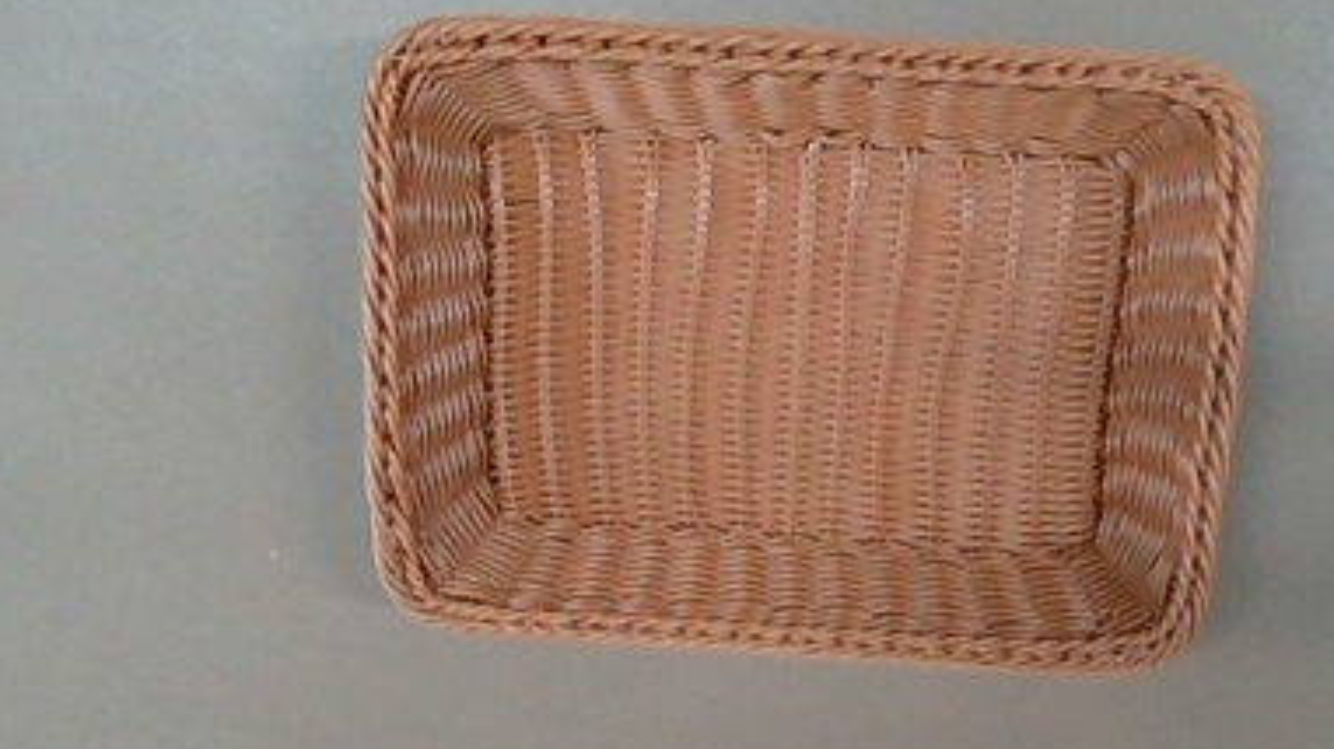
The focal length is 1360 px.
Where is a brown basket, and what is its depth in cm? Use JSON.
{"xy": [786, 341], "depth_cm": 59.4}
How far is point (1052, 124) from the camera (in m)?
0.55
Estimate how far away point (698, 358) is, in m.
0.60
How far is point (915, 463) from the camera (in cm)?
60.5
